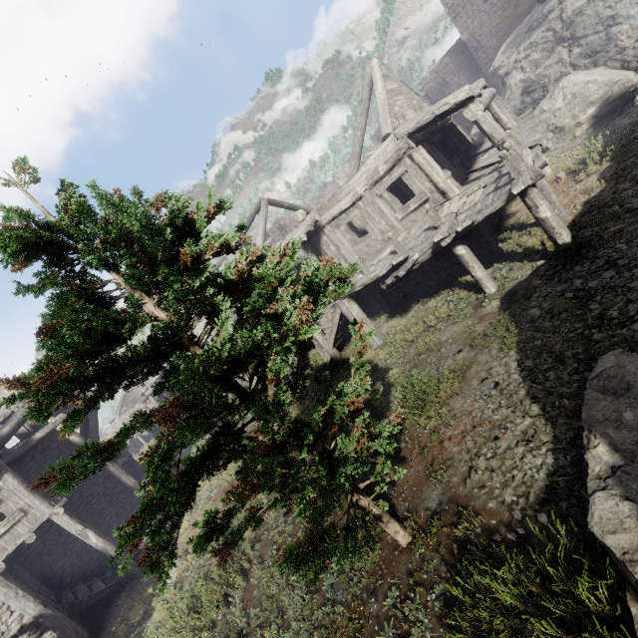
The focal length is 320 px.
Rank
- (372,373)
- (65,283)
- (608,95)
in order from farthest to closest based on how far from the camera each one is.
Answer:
(608,95)
(372,373)
(65,283)

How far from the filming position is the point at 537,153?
30.0 feet

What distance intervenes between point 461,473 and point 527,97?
2079 cm

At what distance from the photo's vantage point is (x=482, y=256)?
38.3 feet

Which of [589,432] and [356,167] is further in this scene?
[356,167]

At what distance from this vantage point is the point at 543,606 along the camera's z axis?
3818 mm

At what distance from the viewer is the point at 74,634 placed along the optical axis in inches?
444

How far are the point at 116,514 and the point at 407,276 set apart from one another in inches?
766

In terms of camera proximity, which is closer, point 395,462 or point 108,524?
point 395,462

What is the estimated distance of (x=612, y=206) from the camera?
877 cm

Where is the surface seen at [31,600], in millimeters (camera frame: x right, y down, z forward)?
(-9952, 9745, 11039)

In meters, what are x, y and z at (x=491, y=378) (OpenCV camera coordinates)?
(3.95, 1.35, 7.28)

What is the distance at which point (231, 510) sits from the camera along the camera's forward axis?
5184 mm

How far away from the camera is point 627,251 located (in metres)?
7.15

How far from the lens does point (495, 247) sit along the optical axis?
11.2 m

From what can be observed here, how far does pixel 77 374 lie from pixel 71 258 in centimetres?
179

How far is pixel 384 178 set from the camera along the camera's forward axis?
1188 cm

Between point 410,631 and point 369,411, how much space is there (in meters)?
5.50

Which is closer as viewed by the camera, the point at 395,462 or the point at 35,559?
the point at 395,462

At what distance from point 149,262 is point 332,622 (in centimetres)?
673

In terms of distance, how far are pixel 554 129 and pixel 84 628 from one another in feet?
92.6

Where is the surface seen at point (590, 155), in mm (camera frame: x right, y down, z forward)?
(9400, -5675, 11039)

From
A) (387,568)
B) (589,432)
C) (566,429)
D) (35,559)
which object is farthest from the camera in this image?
(35,559)
